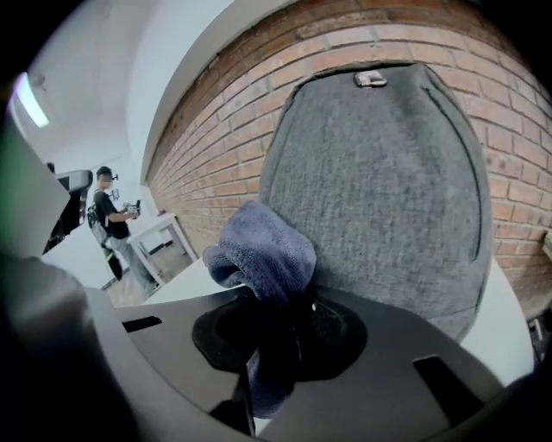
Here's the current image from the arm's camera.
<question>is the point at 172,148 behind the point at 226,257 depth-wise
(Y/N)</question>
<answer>Y</answer>
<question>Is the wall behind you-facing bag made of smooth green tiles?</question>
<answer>No, it's reddish-orange brick.</answer>
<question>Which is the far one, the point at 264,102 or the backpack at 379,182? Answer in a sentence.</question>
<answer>The point at 264,102 is the farther one.</answer>
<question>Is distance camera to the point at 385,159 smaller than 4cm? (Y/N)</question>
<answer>N</answer>
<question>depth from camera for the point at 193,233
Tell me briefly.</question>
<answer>113.2cm.</answer>
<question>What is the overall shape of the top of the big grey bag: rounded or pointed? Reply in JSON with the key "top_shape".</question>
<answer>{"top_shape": "rounded"}</answer>
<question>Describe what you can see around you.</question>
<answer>A crumpled bluish-purple cloth is at the gripper, in front of a large grey backpack standing on a white surface against a brick wall. In the background on the left, a person in a dark top stands near a white table, holding a device. A bright light is on the ceiling above.</answer>
